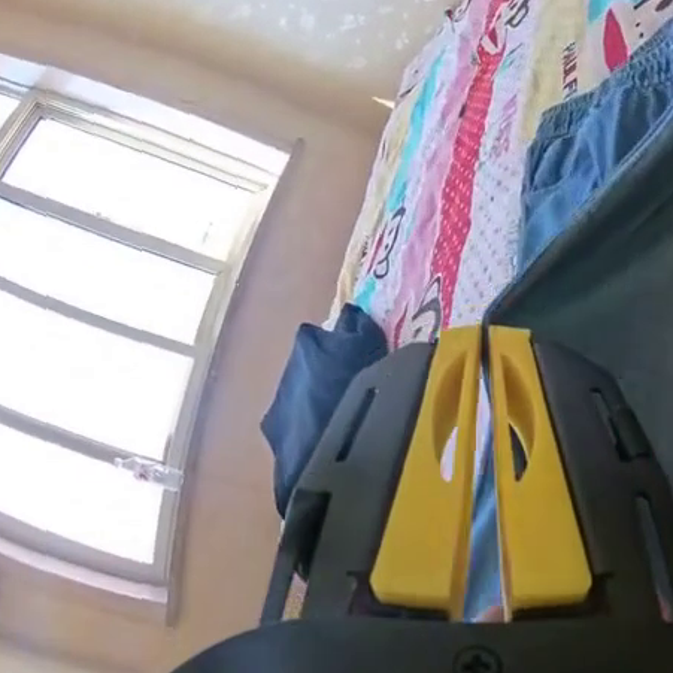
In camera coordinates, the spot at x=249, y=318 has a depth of 63.8 in.
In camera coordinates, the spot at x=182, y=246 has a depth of 71.0 in.
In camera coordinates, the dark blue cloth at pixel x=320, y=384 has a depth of 25.6 in.
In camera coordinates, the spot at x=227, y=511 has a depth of 57.6 in.
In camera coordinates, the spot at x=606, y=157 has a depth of 10.7 in.
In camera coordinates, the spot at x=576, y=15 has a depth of 16.8 in.
